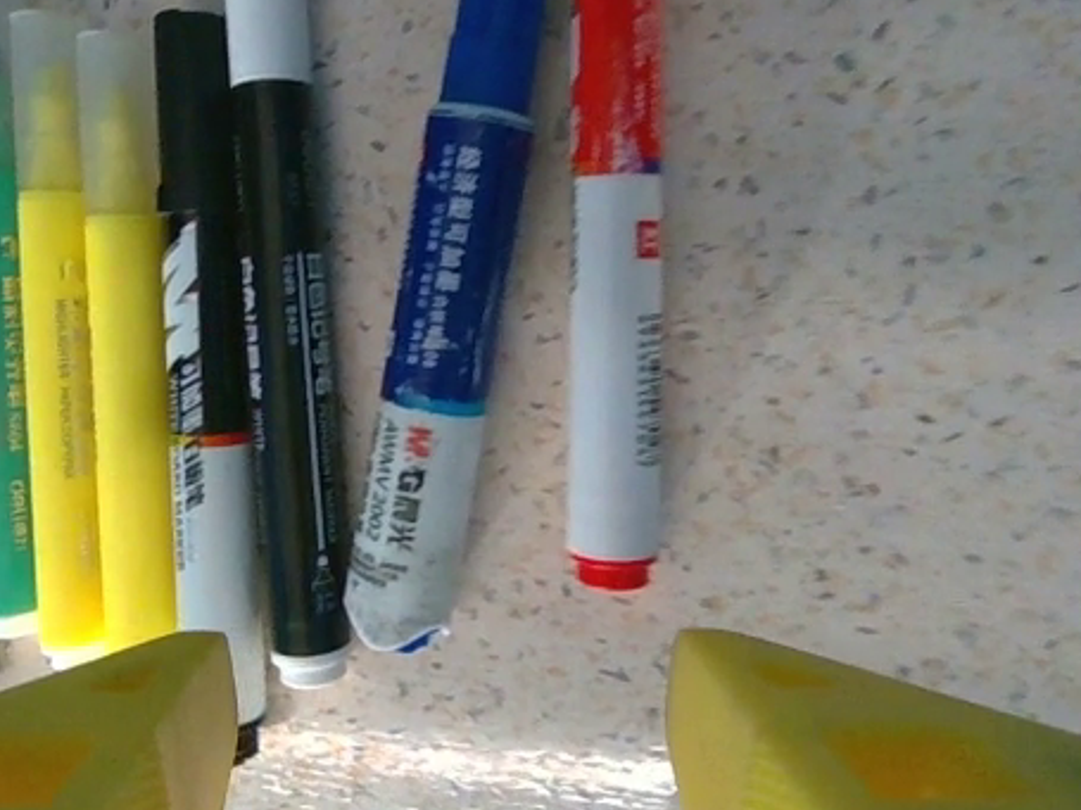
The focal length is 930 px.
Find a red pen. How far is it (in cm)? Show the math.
Location: (618, 229)
Edge pixels: (573, 173), (661, 173)
Apparent size = 661 - 573 = 88 px
True size ~ 1.4 cm
Distance = focal length * true size / apparent size = 930 * 1.4 / 88 = 14.8 cm
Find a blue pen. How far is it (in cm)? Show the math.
Location: (443, 345)
Edge pixels: (403, 270), (504, 287)
Apparent size = sqrt((504 - 403)**2 + (287 - 270)**2) = 102 px
True size ~ 1.7 cm
Distance = focal length * true size / apparent size = 930 * 1.7 / 102 = 15.5 cm
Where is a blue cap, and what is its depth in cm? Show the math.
Location: (500, 3)
Edge pixels: (462, 1), (542, 15)
Apparent size = sqrt((542 - 462)**2 + (15 - 1)**2) = 81 px
True size ~ 1.3 cm
Distance = focal length * true size / apparent size = 930 * 1.3 / 81 = 14.9 cm
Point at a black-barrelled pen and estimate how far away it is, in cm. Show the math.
Location: (291, 369)
Edge pixels: (246, 299), (329, 293)
Apparent size = sqrt((329 - 246)**2 + (299 - 293)**2) = 83 px
True size ~ 1.5 cm
Distance = focal length * true size / apparent size = 930 * 1.5 / 83 = 16.8 cm
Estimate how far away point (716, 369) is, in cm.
16.2
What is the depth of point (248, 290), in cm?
17.1
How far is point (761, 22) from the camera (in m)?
0.16
